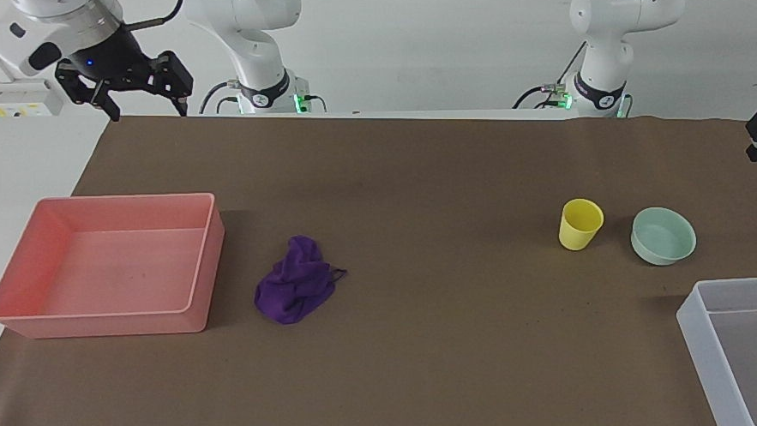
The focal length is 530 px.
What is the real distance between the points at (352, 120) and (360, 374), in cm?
61.1
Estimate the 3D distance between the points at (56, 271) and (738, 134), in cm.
147.2
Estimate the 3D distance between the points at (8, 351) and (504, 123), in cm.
106.0
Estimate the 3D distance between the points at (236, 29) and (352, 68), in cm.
76.3
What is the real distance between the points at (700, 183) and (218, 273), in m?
1.007
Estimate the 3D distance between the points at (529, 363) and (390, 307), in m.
0.263
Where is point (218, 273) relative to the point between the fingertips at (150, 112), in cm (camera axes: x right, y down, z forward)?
-0.4, 25.0, 24.8
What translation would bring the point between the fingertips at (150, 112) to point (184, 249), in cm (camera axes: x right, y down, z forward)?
-8.1, 20.5, 27.8
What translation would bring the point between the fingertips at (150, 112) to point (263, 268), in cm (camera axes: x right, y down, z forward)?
7.7, 24.2, 26.0
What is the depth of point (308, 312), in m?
0.944
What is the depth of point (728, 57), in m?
1.917
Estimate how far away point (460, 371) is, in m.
0.890
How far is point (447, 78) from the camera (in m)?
1.938
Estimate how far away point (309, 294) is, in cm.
95.2
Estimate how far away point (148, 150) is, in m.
1.168
